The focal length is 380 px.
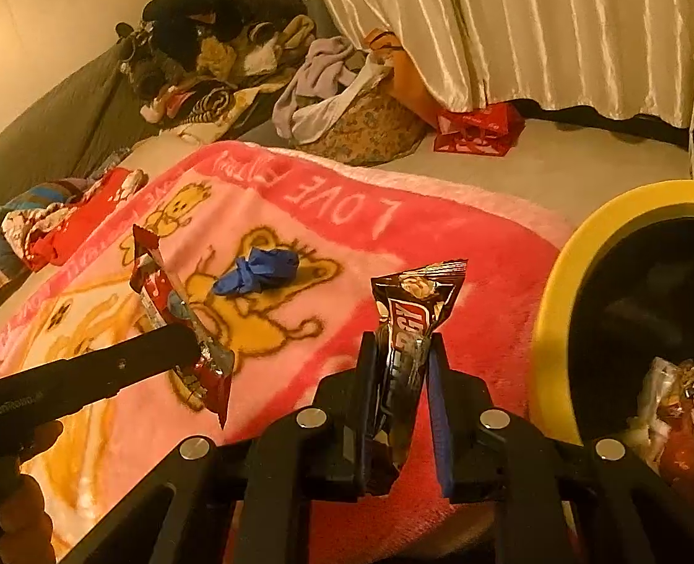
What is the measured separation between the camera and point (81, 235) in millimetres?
887

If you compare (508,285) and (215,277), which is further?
(215,277)

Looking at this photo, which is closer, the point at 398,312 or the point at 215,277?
the point at 398,312

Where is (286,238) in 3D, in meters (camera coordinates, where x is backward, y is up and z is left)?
(-0.410, 0.046, 0.066)

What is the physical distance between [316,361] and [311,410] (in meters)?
0.191

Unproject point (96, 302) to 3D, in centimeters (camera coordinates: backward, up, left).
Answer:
(-51.2, -4.0, 40.4)

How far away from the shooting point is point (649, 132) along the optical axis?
0.947 m

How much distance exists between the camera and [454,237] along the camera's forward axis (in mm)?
307

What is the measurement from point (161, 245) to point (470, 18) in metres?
1.265

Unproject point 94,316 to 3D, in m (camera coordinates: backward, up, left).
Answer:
(-0.479, -0.059, 0.383)

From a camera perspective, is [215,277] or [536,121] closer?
[215,277]

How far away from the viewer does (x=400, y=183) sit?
0.400 m

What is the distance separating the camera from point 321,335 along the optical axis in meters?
0.291

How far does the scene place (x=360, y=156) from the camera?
4.847 ft

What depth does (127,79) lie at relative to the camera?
1.628 meters

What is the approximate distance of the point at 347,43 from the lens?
1.379m

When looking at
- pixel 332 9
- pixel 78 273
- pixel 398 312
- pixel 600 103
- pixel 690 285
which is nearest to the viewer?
pixel 398 312

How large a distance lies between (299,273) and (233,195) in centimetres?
24.1

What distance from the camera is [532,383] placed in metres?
0.160

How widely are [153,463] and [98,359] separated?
0.584 ft

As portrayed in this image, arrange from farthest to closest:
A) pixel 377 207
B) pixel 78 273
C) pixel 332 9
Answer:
pixel 332 9 → pixel 78 273 → pixel 377 207

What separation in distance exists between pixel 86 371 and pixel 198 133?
1.647m

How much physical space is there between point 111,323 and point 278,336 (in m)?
0.275
